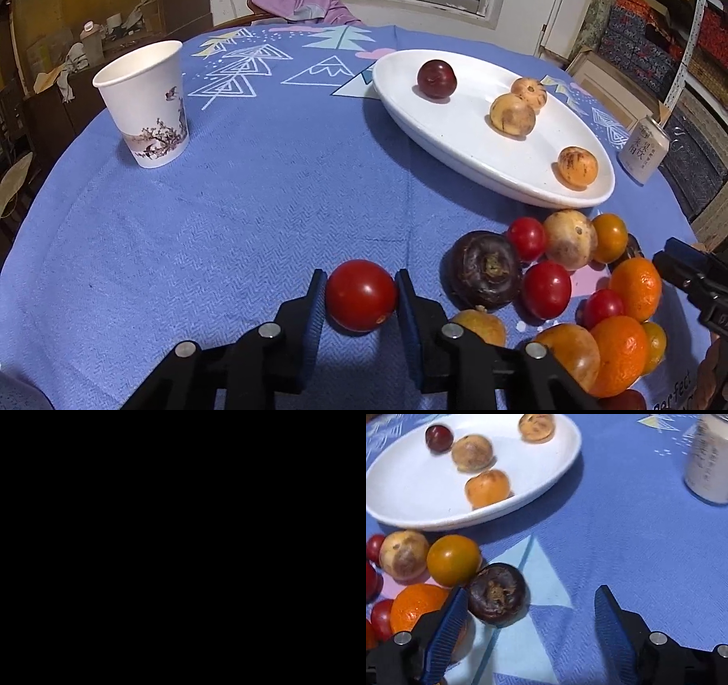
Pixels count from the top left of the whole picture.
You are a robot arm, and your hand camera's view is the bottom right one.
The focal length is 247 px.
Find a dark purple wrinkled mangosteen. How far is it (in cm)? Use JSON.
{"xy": [497, 592], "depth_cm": 14.6}
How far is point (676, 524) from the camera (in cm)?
19.3
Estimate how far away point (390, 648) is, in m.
0.07
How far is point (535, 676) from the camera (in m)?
0.12
